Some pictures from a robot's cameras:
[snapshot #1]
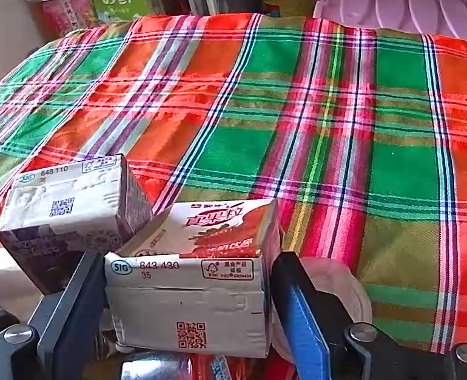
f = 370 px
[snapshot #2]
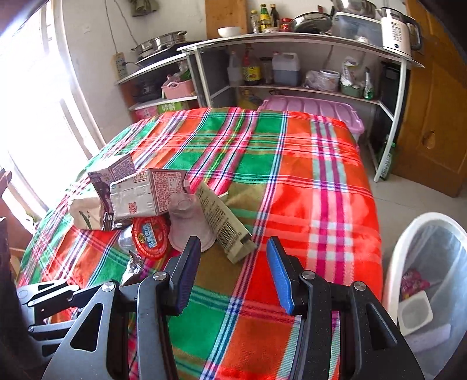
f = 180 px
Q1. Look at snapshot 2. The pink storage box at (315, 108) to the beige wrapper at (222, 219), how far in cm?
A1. About 89.6 centimetres

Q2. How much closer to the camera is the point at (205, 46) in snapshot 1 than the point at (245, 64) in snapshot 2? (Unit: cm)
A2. 55.8 centimetres

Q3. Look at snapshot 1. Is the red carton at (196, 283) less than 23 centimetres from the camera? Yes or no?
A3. Yes

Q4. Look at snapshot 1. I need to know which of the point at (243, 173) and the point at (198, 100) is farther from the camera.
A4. The point at (198, 100)

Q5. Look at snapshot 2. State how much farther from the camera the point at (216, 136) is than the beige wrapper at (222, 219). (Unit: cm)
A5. About 14.6 centimetres

